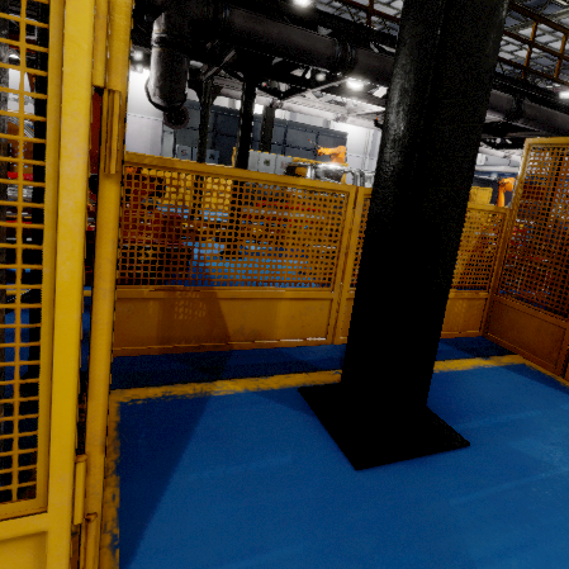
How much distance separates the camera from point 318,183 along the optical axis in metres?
3.34

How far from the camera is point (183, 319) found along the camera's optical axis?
332 centimetres

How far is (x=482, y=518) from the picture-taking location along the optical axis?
79.8 inches

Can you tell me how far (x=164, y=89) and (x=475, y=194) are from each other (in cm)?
1785

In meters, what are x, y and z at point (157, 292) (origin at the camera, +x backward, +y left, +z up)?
(-3.16, 0.94, -0.04)

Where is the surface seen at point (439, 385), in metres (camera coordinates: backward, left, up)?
(-3.31, -1.28, -0.82)

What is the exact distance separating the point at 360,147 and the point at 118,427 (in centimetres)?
3591

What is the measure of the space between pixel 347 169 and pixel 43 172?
23.5 feet

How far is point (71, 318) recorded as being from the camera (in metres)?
1.09

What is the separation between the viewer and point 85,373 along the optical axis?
2.90 m

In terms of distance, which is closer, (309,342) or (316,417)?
(316,417)

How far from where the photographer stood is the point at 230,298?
11.2 feet

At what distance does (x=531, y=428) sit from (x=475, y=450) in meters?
0.63

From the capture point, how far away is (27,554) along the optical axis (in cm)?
127

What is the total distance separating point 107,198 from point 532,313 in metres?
4.23

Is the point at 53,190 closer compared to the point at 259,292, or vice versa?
the point at 53,190

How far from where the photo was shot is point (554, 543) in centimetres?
193

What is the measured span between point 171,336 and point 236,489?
1.54 meters

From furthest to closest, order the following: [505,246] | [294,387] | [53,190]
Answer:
1. [505,246]
2. [294,387]
3. [53,190]

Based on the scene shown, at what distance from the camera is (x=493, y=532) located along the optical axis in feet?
6.41

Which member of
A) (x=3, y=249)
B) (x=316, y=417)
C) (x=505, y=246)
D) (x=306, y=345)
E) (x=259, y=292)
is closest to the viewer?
(x=3, y=249)

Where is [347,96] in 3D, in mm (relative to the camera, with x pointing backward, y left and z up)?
(-8824, -1460, 4306)

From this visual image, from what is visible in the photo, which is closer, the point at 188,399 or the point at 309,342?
the point at 188,399
